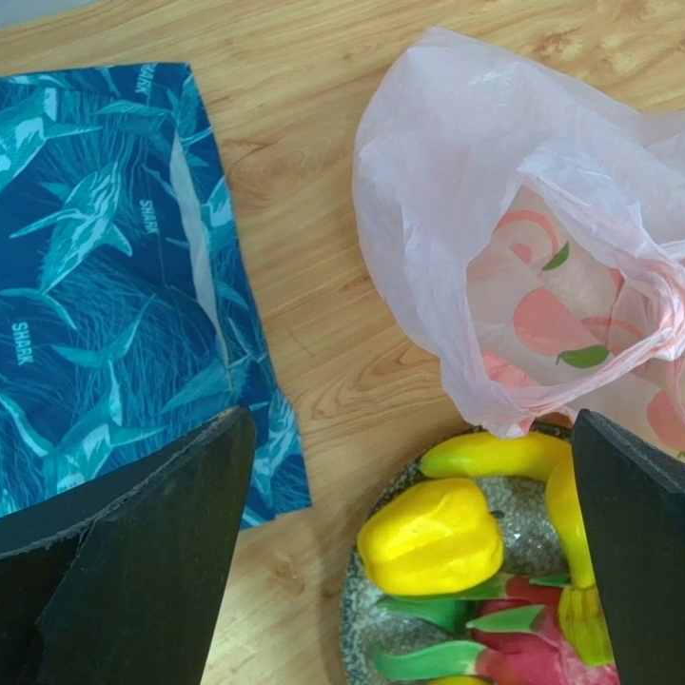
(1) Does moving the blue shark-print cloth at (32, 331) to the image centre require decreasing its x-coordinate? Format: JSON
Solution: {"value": "no"}
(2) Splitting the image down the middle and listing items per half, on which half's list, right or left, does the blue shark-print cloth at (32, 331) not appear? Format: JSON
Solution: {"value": "right"}
